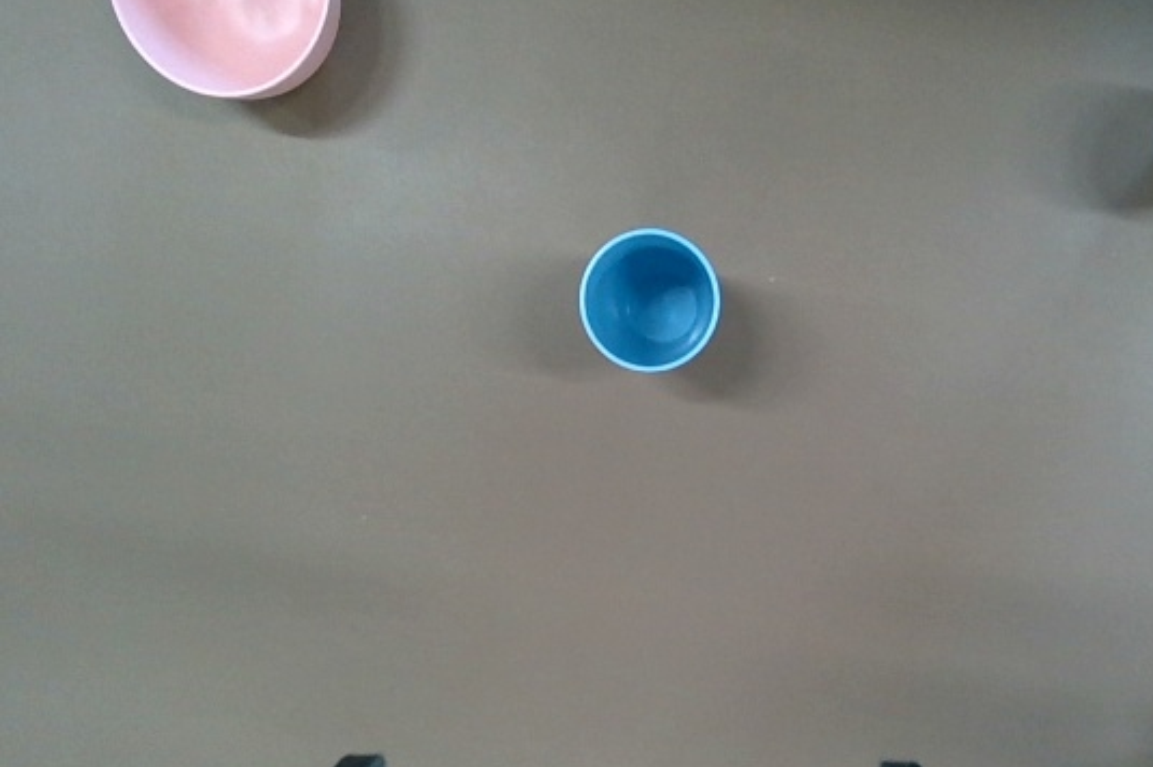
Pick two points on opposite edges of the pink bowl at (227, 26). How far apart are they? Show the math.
Actual size: about 12.7 cm
Opposite edges: (121, 28), (337, 28)
Size in the image = 337 - 121 = 216 px
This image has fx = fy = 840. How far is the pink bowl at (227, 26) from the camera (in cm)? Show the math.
Depth = focal length * actual size / size in the image = 840 * 12.7 / 216 = 49.4 cm
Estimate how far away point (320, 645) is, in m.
0.624
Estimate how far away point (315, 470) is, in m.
0.601
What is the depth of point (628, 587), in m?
0.606
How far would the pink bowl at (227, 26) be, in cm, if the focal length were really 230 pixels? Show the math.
Depth = focal length * actual size / size in the image = 230 * 12.7 / 216 = 13.5 cm
